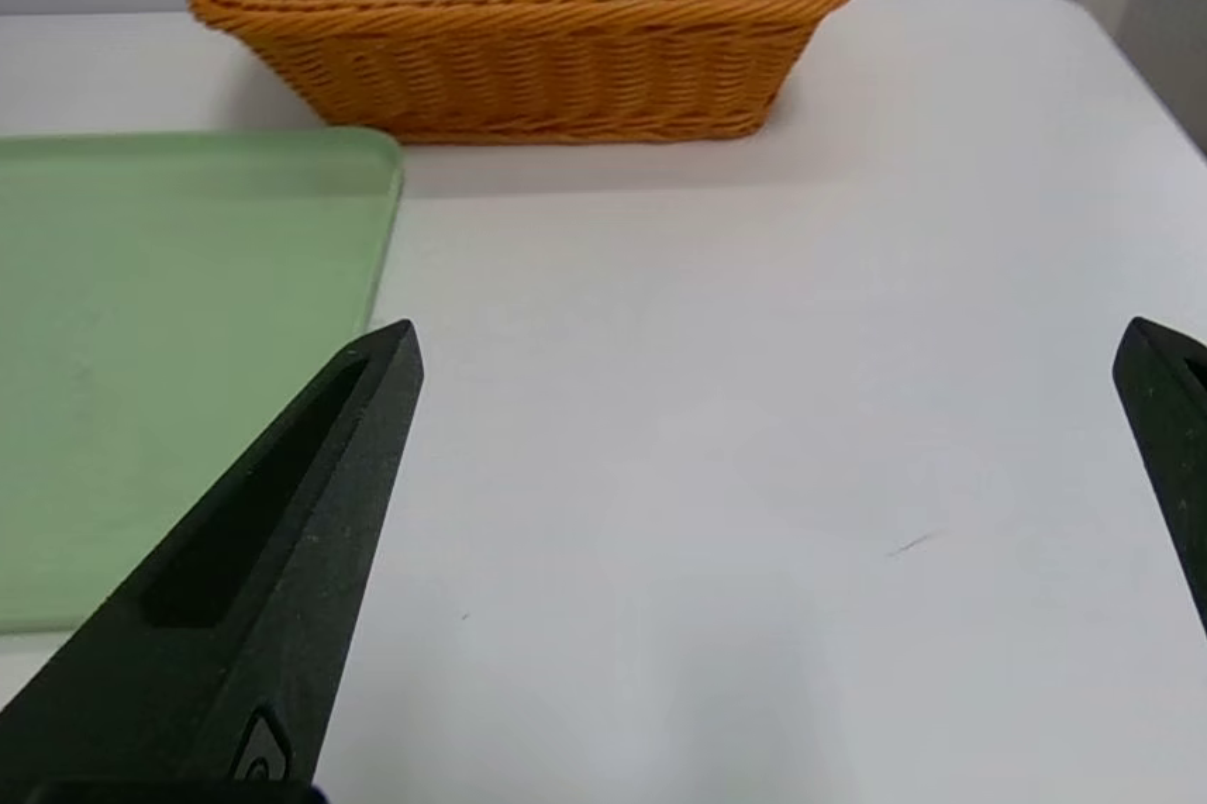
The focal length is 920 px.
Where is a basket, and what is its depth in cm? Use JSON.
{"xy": [544, 64], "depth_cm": 41.0}
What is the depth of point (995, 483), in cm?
32.1
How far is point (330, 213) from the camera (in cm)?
41.9
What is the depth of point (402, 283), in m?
0.391
